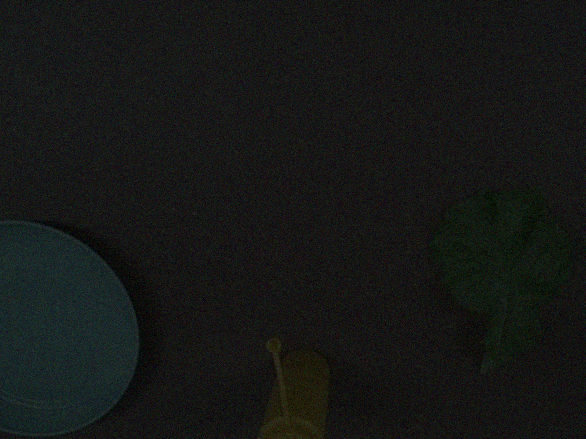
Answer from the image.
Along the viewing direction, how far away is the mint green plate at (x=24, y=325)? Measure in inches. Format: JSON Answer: {"estimate_in": 22.9}
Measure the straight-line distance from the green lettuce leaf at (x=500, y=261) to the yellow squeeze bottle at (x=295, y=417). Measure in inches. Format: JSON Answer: {"estimate_in": 8.9}
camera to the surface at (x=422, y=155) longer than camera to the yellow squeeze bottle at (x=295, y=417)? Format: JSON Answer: {"estimate": true}
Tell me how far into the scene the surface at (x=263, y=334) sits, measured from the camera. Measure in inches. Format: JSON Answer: {"estimate_in": 22.2}
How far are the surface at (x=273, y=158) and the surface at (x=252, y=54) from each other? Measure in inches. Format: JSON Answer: {"estimate_in": 3.4}
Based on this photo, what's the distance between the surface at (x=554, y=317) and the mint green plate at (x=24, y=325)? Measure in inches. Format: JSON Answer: {"estimate_in": 18.9}
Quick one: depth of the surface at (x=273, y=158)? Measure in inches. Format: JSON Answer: {"estimate_in": 21.2}
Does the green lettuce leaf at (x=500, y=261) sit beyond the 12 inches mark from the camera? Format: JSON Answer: {"estimate": true}
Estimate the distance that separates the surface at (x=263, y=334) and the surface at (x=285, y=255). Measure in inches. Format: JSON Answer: {"estimate_in": 3.1}
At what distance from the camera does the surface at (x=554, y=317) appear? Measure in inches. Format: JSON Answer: {"estimate_in": 21.0}
